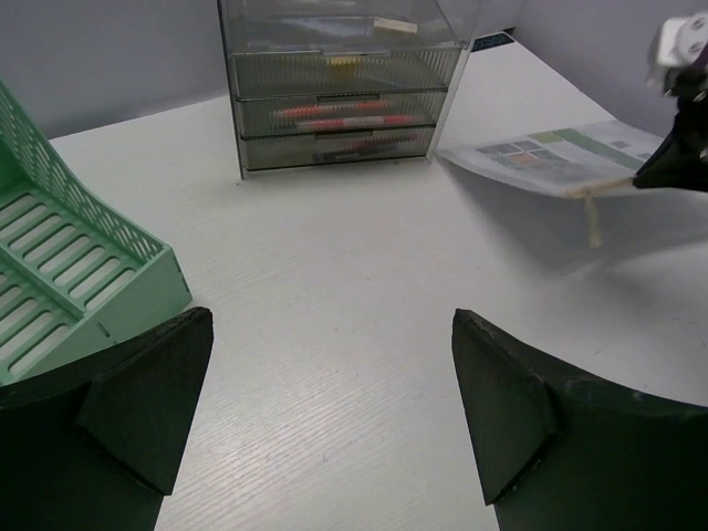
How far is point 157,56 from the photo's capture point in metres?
0.547

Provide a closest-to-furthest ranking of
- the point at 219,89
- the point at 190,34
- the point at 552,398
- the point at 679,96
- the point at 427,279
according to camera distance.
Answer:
the point at 552,398 → the point at 679,96 → the point at 427,279 → the point at 190,34 → the point at 219,89

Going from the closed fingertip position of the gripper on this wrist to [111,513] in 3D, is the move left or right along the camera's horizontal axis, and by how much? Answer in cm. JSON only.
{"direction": "left", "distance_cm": 4.3}

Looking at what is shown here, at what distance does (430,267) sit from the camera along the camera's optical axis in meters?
0.489

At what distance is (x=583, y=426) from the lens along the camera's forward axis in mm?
66

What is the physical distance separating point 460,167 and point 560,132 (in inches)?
7.55

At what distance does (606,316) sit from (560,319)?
5.6cm

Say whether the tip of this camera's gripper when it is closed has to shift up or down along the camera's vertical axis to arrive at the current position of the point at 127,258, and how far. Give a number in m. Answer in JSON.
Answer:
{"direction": "up", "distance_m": 0.029}

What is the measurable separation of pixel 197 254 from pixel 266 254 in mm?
73

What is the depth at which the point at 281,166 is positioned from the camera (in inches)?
21.26

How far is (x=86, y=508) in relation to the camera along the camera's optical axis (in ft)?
0.264

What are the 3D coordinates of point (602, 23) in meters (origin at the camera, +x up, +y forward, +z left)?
(0.402, 0.702, -0.420)

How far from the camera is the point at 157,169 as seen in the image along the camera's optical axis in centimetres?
53.0

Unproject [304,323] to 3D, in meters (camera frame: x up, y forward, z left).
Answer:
(-0.054, 0.437, 0.041)

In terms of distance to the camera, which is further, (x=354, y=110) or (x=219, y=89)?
(x=219, y=89)

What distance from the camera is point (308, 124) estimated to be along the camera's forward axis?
49.6 centimetres

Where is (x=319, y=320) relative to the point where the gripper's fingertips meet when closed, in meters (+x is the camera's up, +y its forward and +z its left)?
(-0.034, 0.291, 0.021)

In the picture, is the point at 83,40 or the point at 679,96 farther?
the point at 83,40

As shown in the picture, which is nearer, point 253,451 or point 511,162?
point 253,451

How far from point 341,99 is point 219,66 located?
8.95 inches

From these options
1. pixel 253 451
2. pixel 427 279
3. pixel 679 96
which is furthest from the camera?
pixel 427 279

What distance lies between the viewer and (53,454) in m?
0.071

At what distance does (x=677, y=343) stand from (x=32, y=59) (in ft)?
2.553

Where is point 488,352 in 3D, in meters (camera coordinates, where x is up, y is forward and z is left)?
(-0.021, 0.110, -0.036)

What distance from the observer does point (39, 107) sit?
0.522 m

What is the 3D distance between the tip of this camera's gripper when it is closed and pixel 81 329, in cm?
26.1

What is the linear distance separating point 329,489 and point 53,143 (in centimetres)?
51.9
